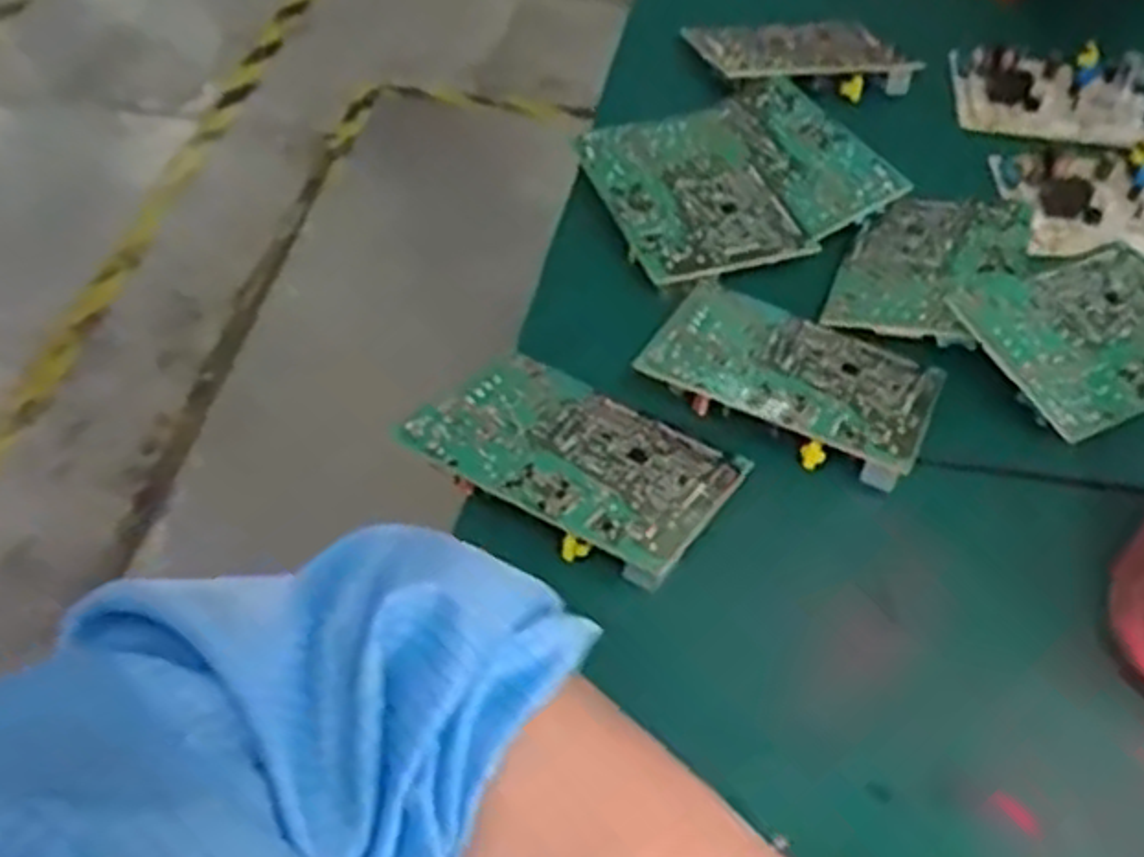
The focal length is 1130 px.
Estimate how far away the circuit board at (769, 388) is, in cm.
56.8
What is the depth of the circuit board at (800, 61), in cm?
77.5
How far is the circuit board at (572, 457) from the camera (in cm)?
52.8
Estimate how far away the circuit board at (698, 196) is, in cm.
65.6
